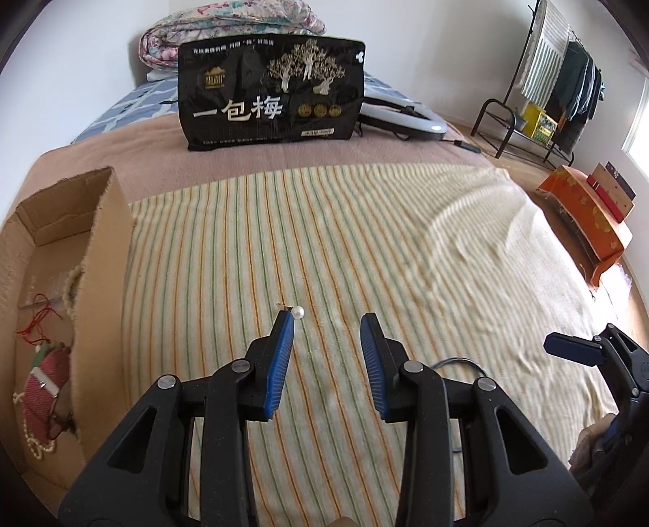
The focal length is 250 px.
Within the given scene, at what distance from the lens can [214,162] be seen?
0.839 ft

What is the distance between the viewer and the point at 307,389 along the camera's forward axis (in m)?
0.129

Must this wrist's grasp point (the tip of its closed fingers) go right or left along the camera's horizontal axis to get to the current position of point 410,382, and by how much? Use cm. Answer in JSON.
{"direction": "right", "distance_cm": 2.7}

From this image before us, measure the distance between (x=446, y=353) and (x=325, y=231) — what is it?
0.442 ft

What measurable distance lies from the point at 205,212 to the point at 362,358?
0.570 ft

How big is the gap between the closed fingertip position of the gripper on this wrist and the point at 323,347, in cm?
2.7

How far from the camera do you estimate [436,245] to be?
214 mm

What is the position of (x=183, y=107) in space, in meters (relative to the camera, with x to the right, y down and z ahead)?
(-0.167, -0.176, 0.223)

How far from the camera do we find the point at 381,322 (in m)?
0.162

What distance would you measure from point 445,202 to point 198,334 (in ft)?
0.887

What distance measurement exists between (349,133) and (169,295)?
0.304 metres

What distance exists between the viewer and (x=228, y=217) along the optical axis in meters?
0.201

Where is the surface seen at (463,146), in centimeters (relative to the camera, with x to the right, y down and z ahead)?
(27.2, -21.5, 40.6)

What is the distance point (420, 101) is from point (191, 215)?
74.42 inches

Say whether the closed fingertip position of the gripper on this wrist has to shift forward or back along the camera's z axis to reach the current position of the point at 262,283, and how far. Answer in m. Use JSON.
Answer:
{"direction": "forward", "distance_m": 0.038}

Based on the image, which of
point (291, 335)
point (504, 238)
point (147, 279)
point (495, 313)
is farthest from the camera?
point (504, 238)

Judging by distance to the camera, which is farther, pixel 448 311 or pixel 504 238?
pixel 504 238

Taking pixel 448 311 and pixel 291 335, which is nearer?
pixel 291 335

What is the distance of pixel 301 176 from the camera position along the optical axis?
247 millimetres

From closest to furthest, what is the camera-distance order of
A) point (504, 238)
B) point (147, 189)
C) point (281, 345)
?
1. point (281, 345)
2. point (147, 189)
3. point (504, 238)

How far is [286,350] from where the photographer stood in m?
0.099

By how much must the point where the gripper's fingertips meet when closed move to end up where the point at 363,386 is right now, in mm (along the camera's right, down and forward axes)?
(23, 44, 3)

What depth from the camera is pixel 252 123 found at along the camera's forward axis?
269mm

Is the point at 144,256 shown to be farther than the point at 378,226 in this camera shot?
No

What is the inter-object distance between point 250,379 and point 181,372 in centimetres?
8.3

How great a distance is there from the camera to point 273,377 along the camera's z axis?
7.5 centimetres

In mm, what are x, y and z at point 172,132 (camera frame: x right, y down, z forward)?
(-237, -191, 302)
